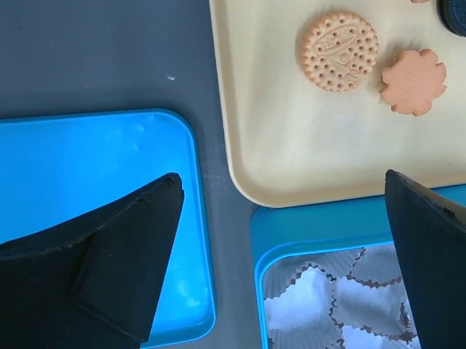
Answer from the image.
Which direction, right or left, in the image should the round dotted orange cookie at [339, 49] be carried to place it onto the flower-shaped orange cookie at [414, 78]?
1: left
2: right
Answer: 2
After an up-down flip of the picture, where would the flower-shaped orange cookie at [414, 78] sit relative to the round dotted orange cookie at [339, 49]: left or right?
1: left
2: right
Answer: 2
